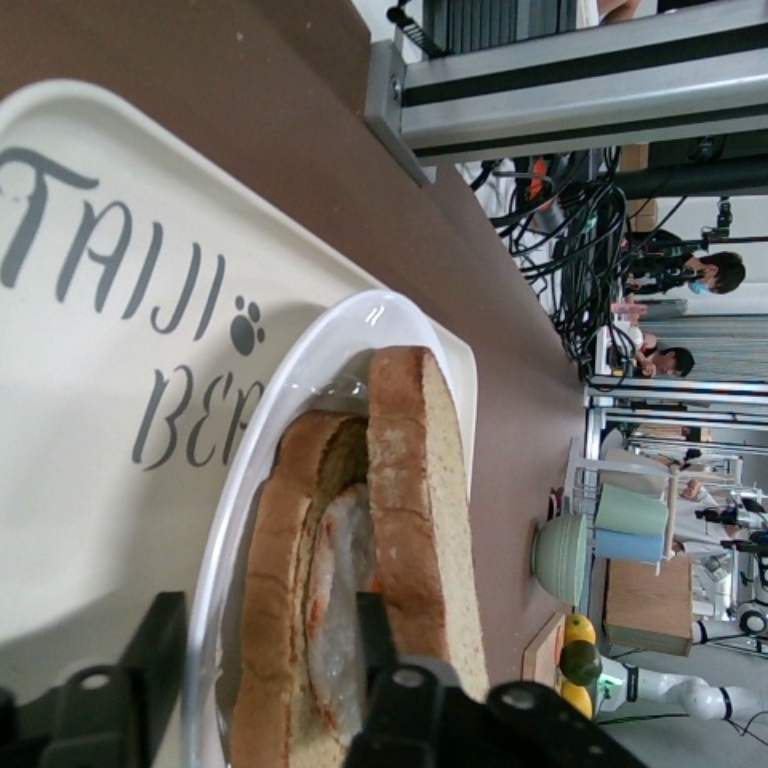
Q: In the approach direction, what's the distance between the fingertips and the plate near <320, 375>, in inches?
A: 2.2
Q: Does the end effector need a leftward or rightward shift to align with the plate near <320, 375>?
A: right
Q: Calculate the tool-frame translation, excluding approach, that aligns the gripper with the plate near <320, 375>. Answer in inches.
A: right 0.6, up 2.5
